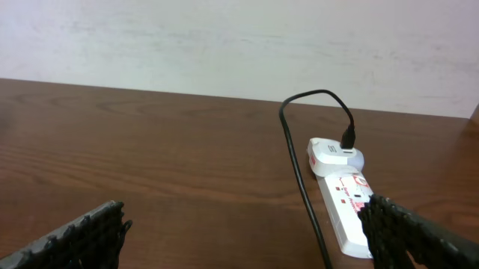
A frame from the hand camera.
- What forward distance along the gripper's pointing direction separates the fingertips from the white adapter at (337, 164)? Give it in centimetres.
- 21 cm
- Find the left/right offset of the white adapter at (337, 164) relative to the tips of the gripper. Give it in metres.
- Right by 0.13 m
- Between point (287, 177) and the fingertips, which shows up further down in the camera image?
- The fingertips
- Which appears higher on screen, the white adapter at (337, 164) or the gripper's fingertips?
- The white adapter at (337, 164)
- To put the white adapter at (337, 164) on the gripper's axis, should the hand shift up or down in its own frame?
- Down
